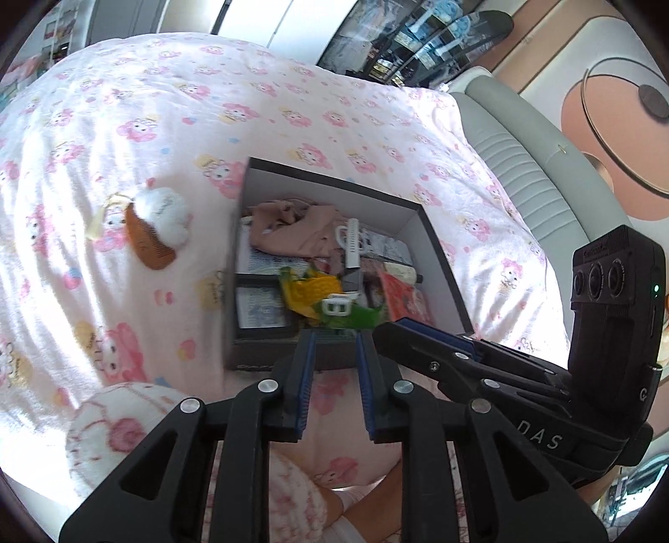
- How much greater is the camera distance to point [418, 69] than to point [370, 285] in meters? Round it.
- about 1.16 m
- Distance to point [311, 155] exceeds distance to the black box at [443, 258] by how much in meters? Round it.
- about 0.15 m
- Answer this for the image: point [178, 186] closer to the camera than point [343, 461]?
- no
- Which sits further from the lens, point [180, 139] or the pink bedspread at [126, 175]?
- point [180, 139]
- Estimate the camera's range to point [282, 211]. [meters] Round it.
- about 0.33 m
